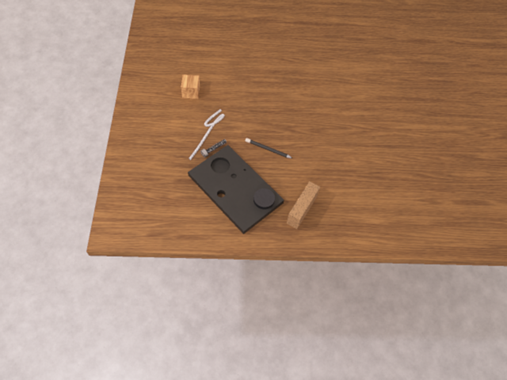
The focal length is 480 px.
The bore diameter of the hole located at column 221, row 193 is 2.1 cm.
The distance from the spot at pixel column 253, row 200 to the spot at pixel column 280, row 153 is 16.5 cm.
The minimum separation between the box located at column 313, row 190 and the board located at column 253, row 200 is 3.3 cm.
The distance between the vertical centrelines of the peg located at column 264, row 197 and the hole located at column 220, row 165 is 14.8 cm.
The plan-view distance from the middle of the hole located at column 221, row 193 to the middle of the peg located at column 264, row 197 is 10.7 cm.
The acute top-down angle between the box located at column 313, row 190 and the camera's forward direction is 26 deg.
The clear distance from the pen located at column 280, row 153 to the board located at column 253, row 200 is 4.9 cm.
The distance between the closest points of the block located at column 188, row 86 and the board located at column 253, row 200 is 18.8 cm.
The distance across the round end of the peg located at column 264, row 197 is 5.2 cm.
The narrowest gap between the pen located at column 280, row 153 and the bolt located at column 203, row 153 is 5.1 cm.
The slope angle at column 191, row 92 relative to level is 90 deg.
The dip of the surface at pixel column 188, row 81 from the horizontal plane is 0 deg.
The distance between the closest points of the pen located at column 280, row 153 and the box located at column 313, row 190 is 10.2 cm.
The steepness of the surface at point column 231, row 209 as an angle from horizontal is 0 deg.
